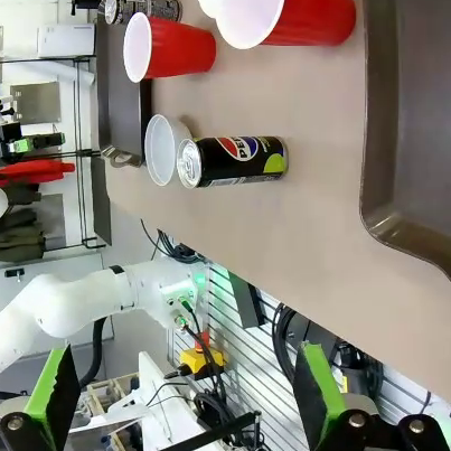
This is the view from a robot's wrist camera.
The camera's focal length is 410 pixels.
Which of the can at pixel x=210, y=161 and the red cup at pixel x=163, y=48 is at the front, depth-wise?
The can
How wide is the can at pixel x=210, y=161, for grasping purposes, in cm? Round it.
Around 5cm
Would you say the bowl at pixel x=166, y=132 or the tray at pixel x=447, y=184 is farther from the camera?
The bowl
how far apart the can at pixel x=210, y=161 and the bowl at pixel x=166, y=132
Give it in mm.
Around 241mm
